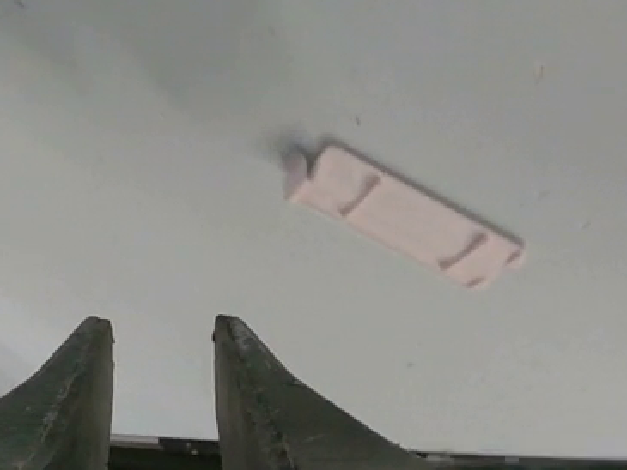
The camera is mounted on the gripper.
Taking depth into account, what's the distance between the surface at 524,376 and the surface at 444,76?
The vector from the surface at 524,376 to the surface at 444,76 has a length of 0.113 m.
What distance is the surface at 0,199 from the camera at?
The picture puts the surface at 0,199 at a depth of 0.238 m.
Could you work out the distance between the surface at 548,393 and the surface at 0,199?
Straight-line distance, the surface at 548,393 to the surface at 0,199: 0.186 m.
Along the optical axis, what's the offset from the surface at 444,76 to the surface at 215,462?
The extra depth of the surface at 215,462 over the surface at 444,76 is 0.202 m.
